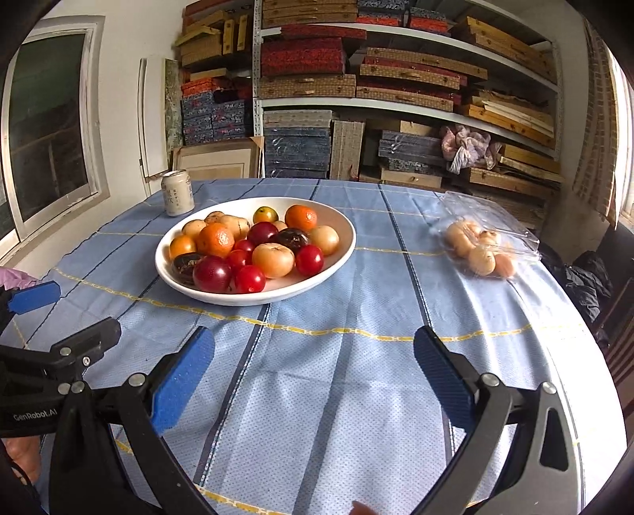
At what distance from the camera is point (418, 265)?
306 millimetres

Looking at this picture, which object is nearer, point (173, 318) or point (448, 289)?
point (173, 318)

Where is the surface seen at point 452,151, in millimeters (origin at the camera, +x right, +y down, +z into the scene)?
(725, -568, 1024)

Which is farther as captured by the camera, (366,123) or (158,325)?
(366,123)

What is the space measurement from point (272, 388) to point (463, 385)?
0.14 metres

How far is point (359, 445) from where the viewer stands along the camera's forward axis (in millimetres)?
126

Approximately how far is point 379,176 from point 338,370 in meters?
1.29

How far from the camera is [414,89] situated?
98.5cm

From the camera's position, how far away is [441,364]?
79mm

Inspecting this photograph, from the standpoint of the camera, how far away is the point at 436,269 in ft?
0.97

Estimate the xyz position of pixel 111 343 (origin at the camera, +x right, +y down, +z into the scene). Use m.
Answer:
(-0.121, 0.050, 0.103)

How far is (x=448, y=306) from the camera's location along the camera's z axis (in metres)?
0.24

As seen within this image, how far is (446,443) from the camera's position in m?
0.12

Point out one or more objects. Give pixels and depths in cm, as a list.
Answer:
- white drink can (177, 193): 42.0 cm
- white bowl (341, 234): 31.7 cm

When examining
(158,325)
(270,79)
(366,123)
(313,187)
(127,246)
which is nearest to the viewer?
(158,325)

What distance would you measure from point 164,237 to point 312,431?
0.29 metres

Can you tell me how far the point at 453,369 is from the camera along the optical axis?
0.07m

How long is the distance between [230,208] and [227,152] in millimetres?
1107
